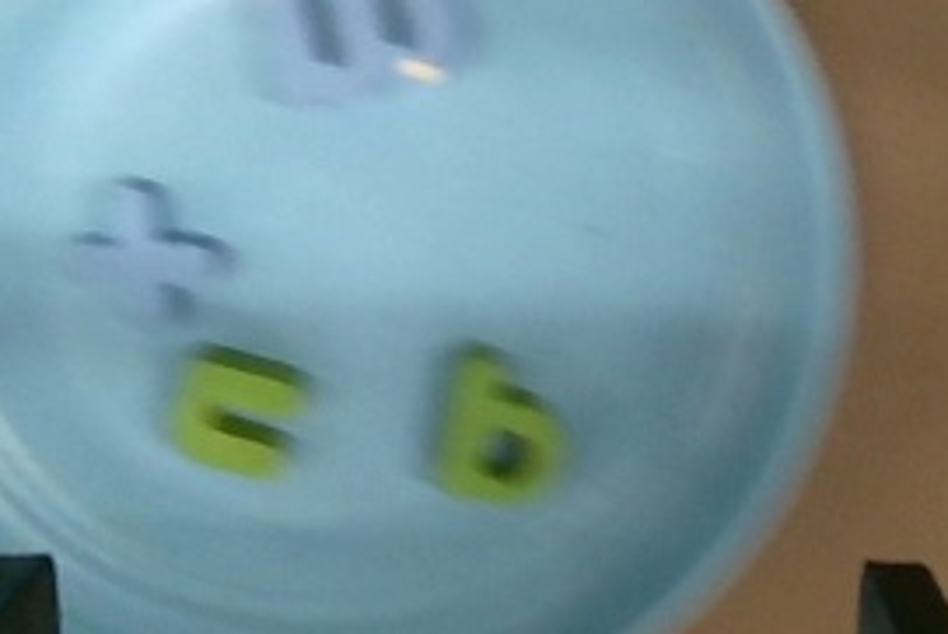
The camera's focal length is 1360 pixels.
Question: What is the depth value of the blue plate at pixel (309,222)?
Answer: 275 mm

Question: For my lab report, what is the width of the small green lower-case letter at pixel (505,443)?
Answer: 25 mm

